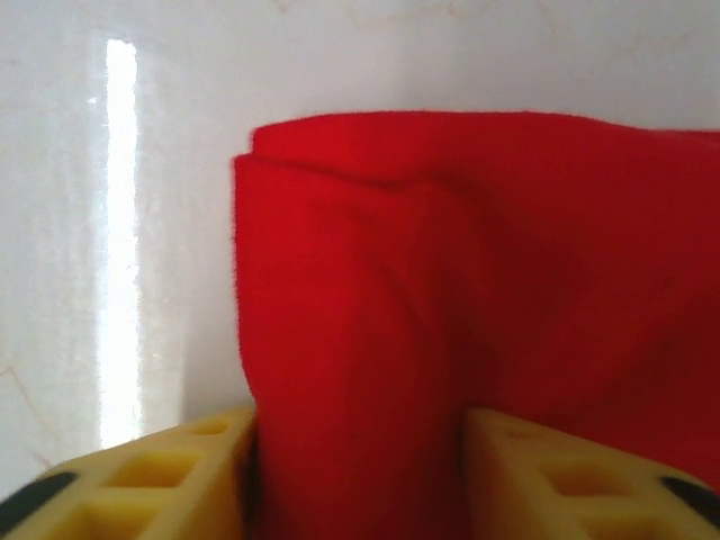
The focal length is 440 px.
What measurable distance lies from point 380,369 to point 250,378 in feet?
0.081

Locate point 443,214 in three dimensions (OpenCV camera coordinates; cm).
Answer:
(1.6, -1.1, 8.4)

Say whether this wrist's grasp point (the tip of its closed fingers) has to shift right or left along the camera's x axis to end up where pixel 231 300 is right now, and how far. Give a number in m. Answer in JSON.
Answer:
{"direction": "left", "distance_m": 0.028}

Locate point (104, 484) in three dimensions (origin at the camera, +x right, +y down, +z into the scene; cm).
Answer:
(-3.6, 3.1, 6.3)

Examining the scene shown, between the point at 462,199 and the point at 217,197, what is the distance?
0.162ft

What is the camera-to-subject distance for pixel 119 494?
0.196ft

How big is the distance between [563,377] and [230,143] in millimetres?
83

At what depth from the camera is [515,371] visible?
0.090 metres

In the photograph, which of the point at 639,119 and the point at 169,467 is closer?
the point at 169,467

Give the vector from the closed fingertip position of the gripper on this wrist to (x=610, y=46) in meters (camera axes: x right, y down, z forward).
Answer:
(0.055, -0.083, 0.003)

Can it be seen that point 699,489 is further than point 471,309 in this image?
No

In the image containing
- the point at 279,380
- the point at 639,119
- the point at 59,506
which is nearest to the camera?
the point at 59,506

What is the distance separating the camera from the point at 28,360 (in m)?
0.089

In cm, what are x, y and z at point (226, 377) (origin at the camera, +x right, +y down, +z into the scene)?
(-2.8, 2.3, 9.3)

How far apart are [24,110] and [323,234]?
6.5cm

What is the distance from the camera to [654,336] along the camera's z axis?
0.092m

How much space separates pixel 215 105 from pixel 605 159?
7.9 centimetres

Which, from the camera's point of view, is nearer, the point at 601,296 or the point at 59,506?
the point at 59,506

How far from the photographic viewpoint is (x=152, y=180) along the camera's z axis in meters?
0.089

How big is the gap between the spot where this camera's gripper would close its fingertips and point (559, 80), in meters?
0.087

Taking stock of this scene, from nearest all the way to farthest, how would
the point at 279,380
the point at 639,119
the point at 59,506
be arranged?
the point at 59,506 → the point at 279,380 → the point at 639,119

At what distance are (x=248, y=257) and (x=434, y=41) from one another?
6.0 cm

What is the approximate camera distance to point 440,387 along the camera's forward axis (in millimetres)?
83

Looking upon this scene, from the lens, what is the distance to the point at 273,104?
9.1 cm

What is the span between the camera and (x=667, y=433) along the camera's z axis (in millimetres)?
94

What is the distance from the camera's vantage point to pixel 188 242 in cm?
9.1
